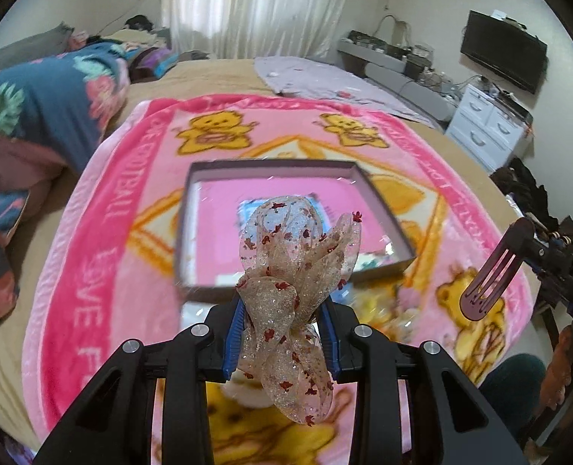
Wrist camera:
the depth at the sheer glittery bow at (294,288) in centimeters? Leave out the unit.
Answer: 9.8
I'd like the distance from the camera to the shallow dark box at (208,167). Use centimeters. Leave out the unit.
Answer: 36.4
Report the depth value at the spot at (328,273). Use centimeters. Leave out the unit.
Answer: 9.5
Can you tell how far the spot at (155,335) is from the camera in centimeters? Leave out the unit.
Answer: 20.5
